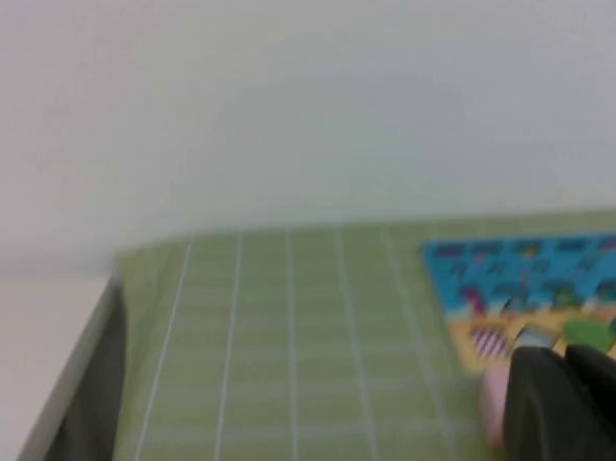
### Looking at this photo, is the point at [215, 244] farther from the camera than the pink block located at [493, 400]?
yes

### Relative to the camera, is the point at [353, 284] farther off than the point at [490, 214]?
no

### What's the z-distance of the point at [106, 194] from the camera? Use metres.
0.645

